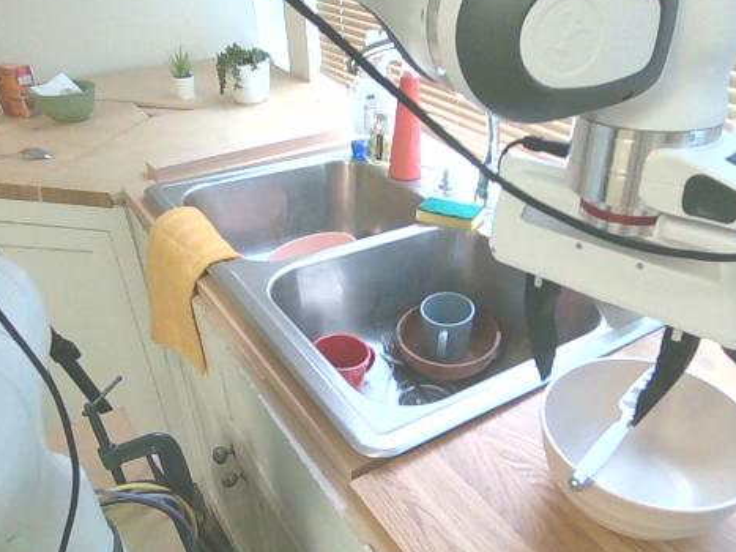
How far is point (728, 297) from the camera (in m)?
0.371
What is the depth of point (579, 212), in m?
0.422
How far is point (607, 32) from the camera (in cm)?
28.9
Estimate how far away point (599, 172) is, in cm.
36.9
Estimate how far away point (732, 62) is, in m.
0.336
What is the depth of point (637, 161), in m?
0.353
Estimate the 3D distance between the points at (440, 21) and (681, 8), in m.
0.119
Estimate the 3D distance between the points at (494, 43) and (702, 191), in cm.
14.6
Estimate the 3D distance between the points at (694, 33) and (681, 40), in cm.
0.6
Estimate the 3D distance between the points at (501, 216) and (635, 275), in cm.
11.0
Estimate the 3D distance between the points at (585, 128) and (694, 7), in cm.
8.1
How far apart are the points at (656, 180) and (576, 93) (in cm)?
8.5
